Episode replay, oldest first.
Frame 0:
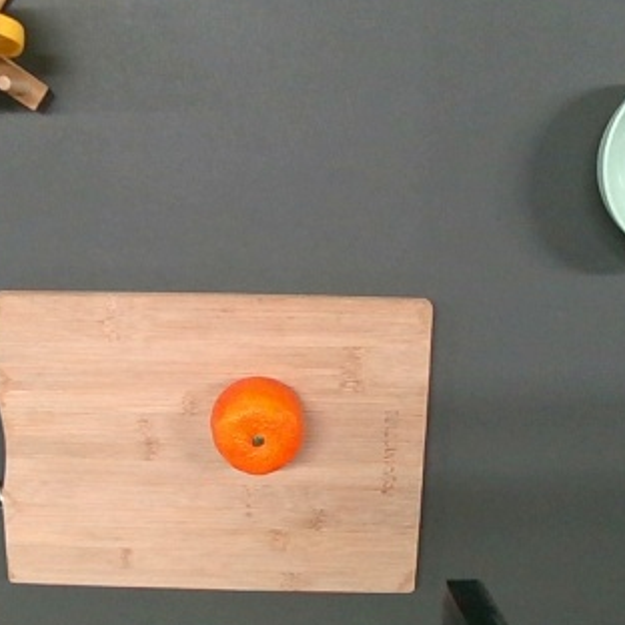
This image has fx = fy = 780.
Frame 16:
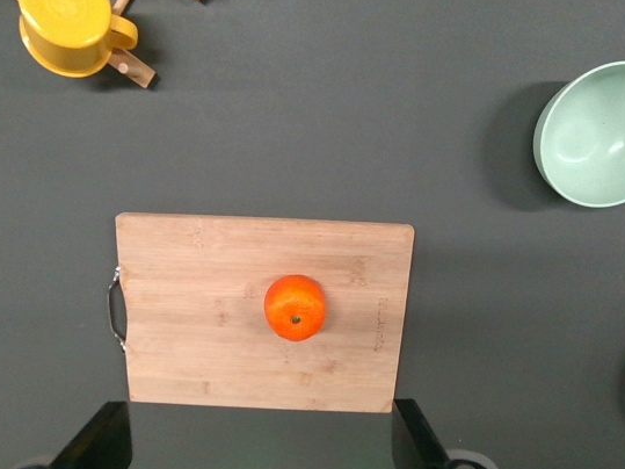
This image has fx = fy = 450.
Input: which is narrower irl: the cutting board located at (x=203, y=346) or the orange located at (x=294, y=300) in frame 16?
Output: the orange
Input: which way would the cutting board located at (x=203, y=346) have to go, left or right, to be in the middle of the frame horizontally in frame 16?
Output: right
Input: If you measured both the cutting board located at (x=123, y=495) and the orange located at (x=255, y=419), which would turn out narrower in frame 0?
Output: the orange
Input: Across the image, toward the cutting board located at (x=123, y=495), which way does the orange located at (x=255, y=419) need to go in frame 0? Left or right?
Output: left
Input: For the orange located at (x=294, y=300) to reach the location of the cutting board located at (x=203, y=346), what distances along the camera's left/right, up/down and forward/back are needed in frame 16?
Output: left by 10.8 centimeters; down by 6.3 centimeters; forward by 7.9 centimeters
